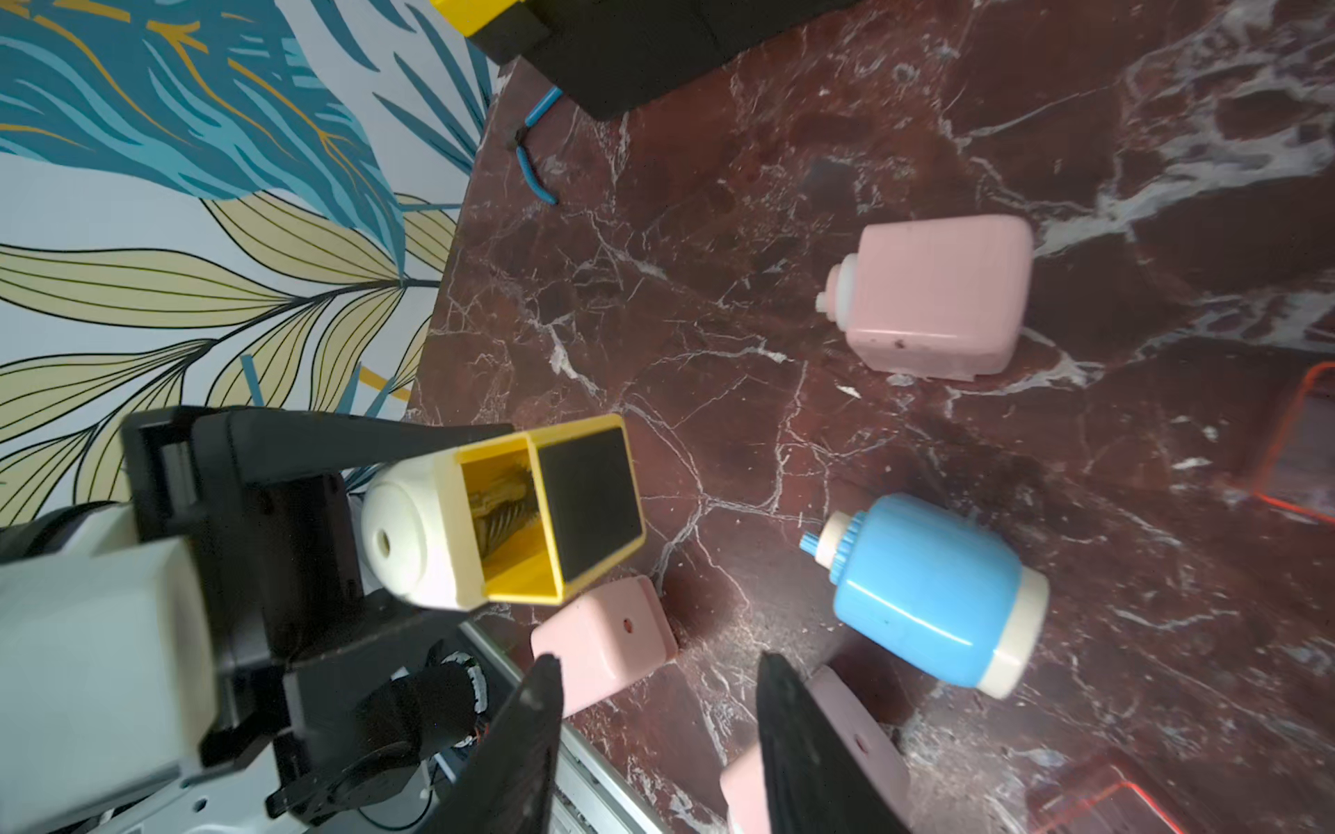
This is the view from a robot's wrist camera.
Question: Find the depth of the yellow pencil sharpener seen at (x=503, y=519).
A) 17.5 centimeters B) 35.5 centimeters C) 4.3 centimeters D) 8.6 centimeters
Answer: A

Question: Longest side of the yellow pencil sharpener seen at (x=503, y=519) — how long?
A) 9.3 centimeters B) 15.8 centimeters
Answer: A

